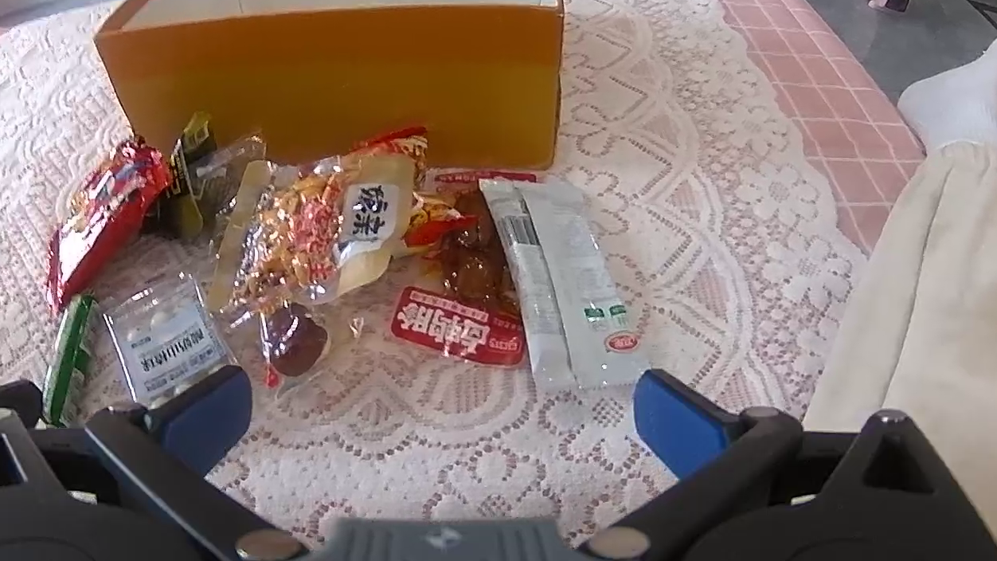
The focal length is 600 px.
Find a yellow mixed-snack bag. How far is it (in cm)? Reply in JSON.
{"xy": [327, 237], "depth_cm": 28.8}
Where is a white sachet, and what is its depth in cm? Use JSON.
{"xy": [562, 277], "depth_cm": 30.1}
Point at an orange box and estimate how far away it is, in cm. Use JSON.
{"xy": [335, 86], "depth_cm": 33.6}
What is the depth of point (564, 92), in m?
0.427
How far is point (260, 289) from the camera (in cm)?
28.9
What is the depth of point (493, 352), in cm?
29.6
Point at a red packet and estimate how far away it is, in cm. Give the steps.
Position in the image: (459, 337)
Opposite edges: (452, 357), (467, 306)
Apparent span = sqrt((467 - 452)**2 + (357 - 306)**2) = 53 px
Real span ~ 2.6 cm
Depth = focal length * real span / apparent span = 600 * 2.6 / 53 = 29.4 cm
